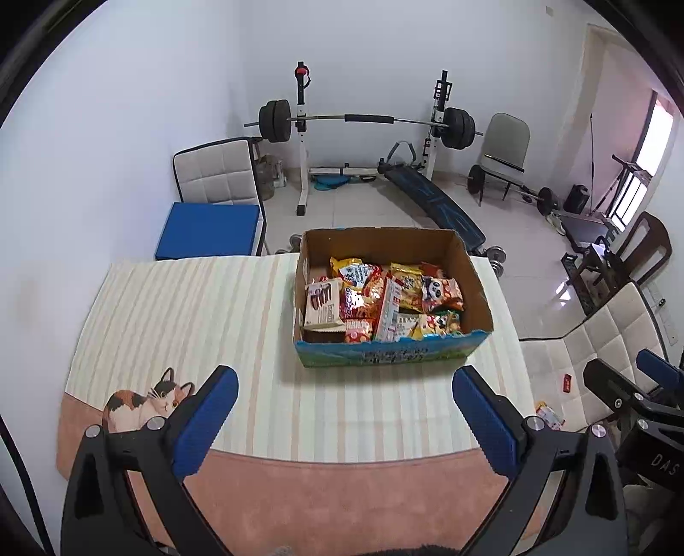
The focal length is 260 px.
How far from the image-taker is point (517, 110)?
1389 millimetres

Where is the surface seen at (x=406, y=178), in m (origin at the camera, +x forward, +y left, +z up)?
(1.736, -0.466, 0.790)

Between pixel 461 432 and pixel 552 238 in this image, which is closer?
pixel 461 432

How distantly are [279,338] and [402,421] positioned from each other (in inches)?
10.71

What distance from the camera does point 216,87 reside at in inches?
41.39

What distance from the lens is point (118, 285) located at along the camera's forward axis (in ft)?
1.848

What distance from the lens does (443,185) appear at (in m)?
2.037

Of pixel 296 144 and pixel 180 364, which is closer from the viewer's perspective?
pixel 180 364

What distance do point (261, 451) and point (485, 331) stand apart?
41.2 cm

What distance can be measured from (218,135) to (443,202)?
1.500m

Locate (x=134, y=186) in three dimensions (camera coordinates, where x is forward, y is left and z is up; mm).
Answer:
(673, 741, 364)

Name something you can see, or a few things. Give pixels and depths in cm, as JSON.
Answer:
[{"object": "panda-print bag", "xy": [440, 293], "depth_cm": 47.3}, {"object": "white biscuit box", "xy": [322, 303], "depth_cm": 44.9}, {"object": "striped cream cloth", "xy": [192, 325], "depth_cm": 50.2}, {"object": "open cardboard box", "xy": [474, 282], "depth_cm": 45.0}, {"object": "blue-cushioned chair", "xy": [209, 226], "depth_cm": 95.3}]

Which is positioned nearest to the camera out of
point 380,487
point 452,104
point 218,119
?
point 380,487

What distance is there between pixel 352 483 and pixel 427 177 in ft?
6.475

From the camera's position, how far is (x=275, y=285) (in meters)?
0.567

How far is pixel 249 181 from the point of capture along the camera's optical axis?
100.8 cm

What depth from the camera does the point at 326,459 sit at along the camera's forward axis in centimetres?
35.8

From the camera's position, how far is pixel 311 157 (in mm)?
1932
